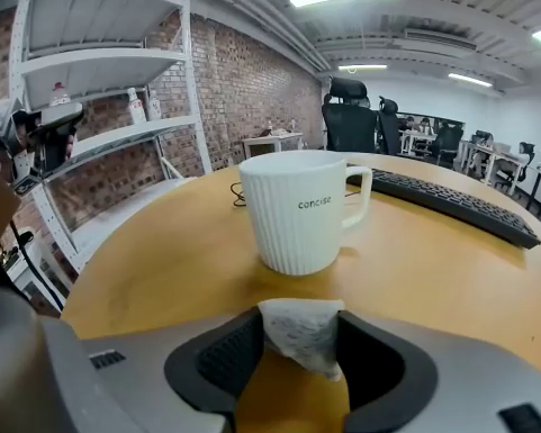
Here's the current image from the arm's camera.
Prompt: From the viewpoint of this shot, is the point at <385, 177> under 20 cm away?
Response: No.

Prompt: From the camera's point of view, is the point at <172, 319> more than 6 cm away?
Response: Yes.

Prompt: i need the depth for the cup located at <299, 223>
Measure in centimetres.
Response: ~12.2 cm.

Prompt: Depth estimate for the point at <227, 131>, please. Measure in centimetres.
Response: ~201.5 cm.

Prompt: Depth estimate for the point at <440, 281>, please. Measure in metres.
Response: ~0.102 m.

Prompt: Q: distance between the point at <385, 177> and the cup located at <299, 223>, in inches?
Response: ~10.8 in.

